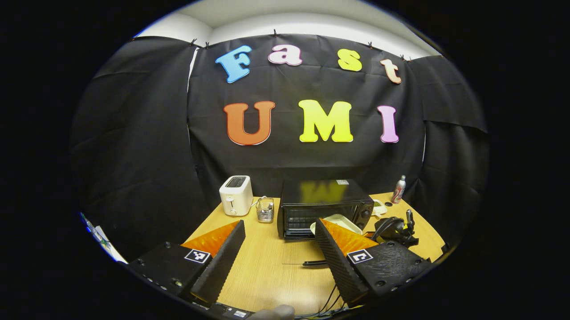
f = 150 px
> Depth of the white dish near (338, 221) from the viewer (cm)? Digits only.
44.0
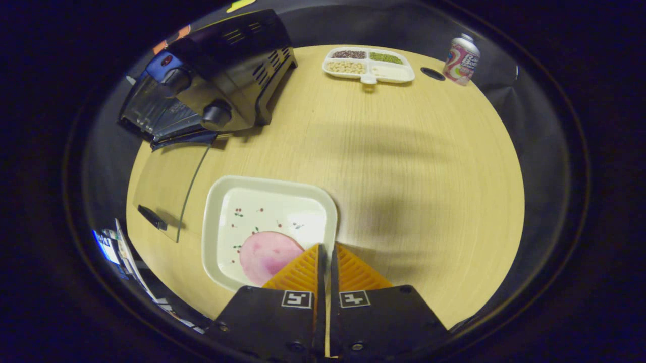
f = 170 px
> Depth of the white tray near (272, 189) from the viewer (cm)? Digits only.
15.6
